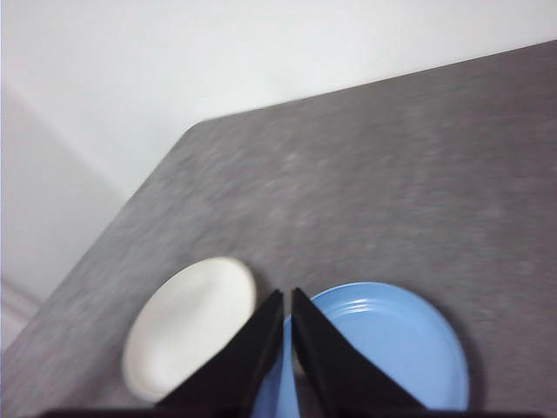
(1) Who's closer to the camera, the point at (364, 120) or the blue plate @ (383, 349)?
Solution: The blue plate @ (383, 349) is closer to the camera.
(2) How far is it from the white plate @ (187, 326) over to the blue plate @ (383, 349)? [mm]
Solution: Somewhere around 277 millimetres.
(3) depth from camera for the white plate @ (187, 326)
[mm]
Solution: Depth: 541 millimetres.
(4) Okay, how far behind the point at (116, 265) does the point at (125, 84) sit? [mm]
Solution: The point at (125, 84) is farther by 280 millimetres.
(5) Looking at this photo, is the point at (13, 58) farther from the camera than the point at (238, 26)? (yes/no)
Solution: yes
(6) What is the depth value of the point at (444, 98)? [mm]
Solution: It's about 615 millimetres away.
